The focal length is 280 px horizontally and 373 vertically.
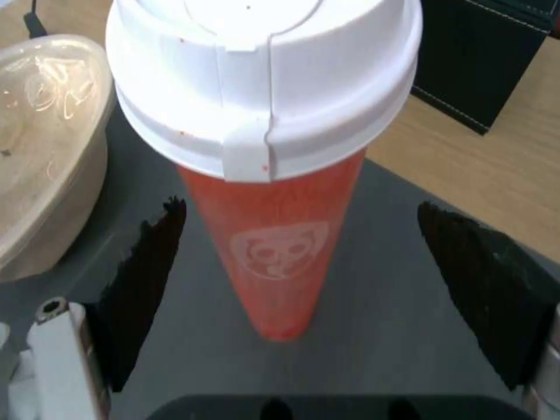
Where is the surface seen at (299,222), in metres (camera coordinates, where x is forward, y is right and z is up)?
(0.087, 0.006, -0.003)

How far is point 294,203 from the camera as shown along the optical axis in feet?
0.255

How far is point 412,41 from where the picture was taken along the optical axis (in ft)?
0.213

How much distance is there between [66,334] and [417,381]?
0.209 metres

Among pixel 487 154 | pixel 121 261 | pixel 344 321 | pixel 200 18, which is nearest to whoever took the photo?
pixel 200 18

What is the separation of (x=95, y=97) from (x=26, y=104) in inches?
2.70

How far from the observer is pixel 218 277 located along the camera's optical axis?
0.230 metres

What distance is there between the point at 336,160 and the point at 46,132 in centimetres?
31.3

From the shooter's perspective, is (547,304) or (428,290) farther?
(428,290)

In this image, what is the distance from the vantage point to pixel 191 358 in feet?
0.671

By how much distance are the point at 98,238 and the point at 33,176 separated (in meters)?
0.074

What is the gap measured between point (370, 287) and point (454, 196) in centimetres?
11.6

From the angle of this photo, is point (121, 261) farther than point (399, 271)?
No

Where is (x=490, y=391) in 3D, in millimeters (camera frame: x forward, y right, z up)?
(195, 146, -95)

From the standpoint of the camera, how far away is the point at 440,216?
0.111 metres

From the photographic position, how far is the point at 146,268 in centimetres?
9.0

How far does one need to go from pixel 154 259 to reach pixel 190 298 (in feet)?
0.451

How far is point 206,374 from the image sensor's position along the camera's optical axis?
200 millimetres

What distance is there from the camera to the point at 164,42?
5.7cm

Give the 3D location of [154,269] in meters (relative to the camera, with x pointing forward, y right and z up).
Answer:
(0.095, -0.042, -0.015)

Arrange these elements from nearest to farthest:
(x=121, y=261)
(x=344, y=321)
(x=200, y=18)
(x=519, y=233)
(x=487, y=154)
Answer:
(x=200, y=18) → (x=121, y=261) → (x=344, y=321) → (x=519, y=233) → (x=487, y=154)

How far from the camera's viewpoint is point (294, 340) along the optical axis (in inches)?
8.25

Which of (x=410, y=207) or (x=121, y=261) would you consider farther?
(x=410, y=207)
